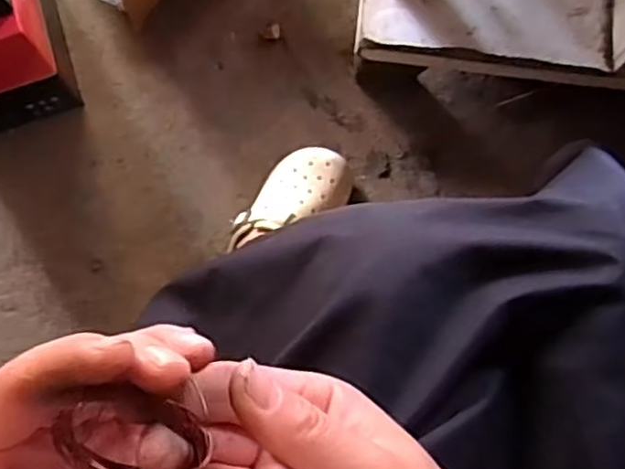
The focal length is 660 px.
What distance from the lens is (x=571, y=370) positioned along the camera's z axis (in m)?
0.388

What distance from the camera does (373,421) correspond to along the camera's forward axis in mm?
239

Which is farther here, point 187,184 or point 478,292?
point 187,184

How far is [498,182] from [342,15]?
1.070 ft

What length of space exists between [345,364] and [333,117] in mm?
572

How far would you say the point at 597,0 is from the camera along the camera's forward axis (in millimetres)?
869

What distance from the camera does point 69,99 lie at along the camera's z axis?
0.918 m

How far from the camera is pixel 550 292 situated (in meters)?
0.392

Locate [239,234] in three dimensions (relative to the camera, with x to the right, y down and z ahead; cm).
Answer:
(-9.4, 0.0, 83.5)

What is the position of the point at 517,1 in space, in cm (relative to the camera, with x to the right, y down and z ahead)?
(26.3, -30.1, 86.3)

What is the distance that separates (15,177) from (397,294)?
69.5 cm

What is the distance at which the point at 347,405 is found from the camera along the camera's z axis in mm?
242

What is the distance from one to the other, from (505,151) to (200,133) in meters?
0.428

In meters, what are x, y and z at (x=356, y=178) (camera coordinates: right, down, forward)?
(0.059, -0.078, 0.920)

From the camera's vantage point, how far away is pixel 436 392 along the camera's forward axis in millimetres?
396

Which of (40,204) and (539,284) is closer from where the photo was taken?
(539,284)

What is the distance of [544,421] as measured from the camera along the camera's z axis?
39.3 centimetres

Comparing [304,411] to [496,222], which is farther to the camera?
[496,222]

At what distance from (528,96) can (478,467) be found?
678 mm

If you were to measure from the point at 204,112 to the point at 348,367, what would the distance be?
2.005 ft

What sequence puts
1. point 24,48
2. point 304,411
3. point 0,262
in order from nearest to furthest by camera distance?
point 304,411 < point 24,48 < point 0,262

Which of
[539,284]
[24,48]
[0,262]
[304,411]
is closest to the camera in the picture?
[304,411]

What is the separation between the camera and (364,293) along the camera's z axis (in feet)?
1.365
